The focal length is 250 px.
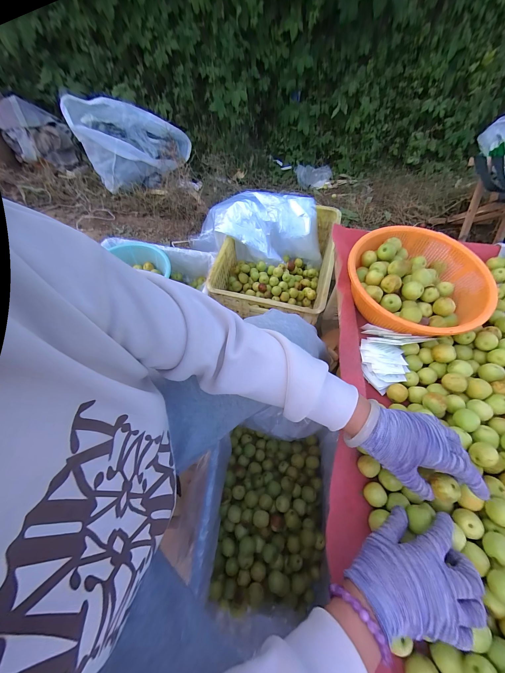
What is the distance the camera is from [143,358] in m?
0.27

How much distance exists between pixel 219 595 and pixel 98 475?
0.52 meters

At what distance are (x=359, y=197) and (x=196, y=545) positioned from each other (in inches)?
64.85

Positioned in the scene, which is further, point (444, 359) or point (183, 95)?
point (183, 95)

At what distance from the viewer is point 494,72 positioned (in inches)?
52.55

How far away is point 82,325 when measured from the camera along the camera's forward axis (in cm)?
18.2

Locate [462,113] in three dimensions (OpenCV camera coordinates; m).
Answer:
(1.231, -1.303, 1.455)

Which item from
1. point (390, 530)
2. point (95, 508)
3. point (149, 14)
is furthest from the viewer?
point (149, 14)

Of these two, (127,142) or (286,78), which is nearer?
(127,142)

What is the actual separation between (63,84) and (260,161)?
1088 mm

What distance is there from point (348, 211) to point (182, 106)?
3.317 feet

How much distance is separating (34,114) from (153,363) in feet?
6.29

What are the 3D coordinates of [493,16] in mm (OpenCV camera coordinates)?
(1227, -1629, 1263)

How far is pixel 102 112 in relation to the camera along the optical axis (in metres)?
1.17

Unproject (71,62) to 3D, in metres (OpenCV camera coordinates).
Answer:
(-0.917, -1.389, 1.261)

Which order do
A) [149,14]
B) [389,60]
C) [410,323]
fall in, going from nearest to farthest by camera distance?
[410,323] < [149,14] < [389,60]

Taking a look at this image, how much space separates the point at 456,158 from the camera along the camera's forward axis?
152.4 centimetres

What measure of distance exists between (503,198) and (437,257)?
649mm

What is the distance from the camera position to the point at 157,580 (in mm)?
349

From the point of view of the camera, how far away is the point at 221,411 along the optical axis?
1.357ft

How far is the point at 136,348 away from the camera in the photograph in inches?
9.65

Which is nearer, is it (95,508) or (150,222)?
(95,508)

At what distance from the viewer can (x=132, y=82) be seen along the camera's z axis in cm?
132.1
